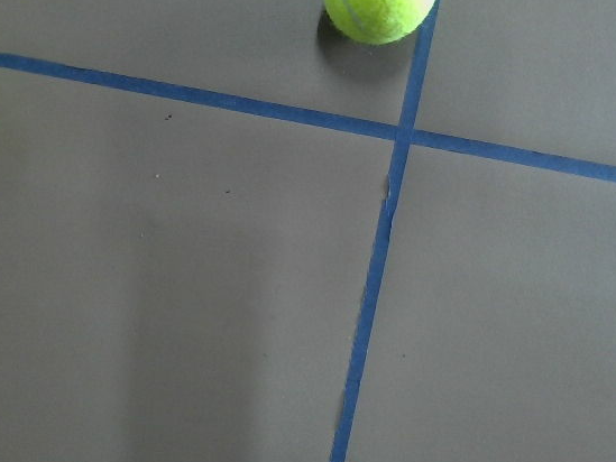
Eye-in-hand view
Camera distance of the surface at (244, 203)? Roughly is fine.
around 35 cm
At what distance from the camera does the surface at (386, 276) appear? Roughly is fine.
around 36 cm
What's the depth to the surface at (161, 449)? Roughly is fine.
around 37 cm
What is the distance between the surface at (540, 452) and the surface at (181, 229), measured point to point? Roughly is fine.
around 29 cm
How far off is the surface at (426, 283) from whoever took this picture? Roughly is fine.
around 36 cm
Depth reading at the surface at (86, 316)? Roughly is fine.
around 36 cm
